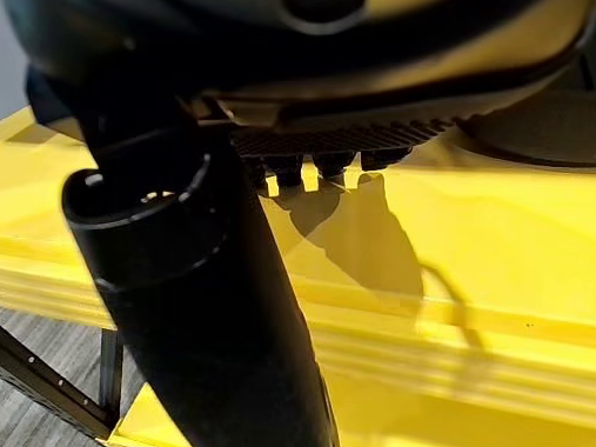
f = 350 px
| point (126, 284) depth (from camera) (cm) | 6 |
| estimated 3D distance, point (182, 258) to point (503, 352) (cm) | 12 |
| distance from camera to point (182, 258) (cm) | 6 |
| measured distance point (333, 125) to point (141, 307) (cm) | 4 |
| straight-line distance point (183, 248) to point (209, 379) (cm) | 3 |
